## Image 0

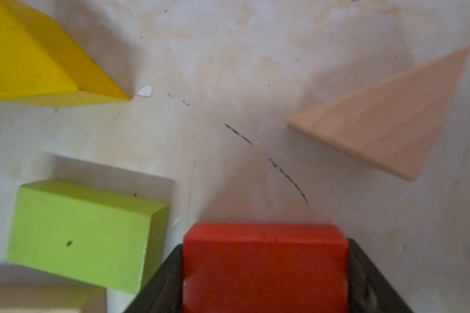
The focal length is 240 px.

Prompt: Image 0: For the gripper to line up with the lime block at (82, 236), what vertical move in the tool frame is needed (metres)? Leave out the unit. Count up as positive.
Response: +0.009

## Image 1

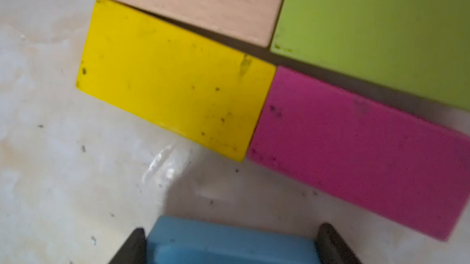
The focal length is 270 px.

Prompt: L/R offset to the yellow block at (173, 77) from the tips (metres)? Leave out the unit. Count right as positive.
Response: -0.016

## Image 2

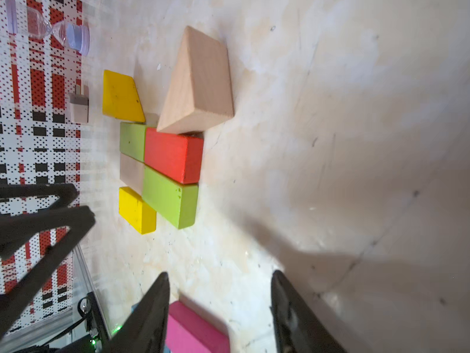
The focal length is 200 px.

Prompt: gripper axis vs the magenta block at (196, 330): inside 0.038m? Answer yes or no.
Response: No

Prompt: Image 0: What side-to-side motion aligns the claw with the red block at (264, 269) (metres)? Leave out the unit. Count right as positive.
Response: +0.002

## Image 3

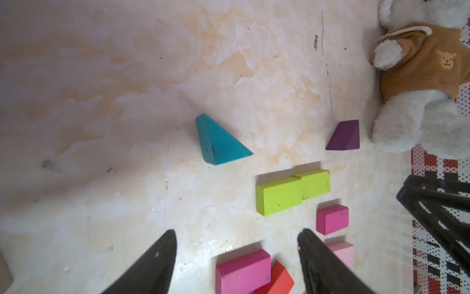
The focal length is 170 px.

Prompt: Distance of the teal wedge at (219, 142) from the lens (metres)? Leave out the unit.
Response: 0.137

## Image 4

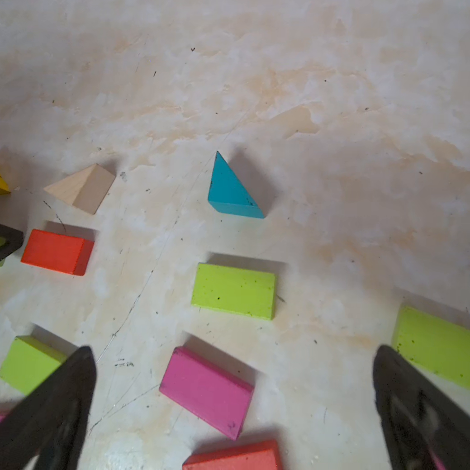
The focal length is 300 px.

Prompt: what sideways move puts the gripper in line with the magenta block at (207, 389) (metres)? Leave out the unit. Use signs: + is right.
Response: -0.016

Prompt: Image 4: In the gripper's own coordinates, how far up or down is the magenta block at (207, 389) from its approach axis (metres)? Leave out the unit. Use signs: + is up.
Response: -0.111

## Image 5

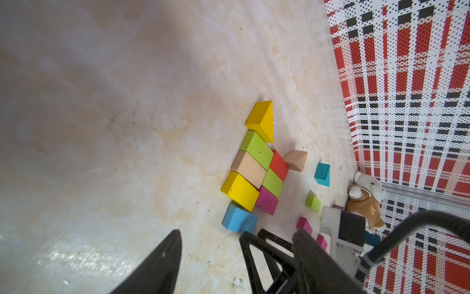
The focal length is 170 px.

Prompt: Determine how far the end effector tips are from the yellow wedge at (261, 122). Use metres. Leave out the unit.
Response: 0.153

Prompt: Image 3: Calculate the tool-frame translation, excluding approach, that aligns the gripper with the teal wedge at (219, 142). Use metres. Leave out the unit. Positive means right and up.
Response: [-0.015, +0.028]

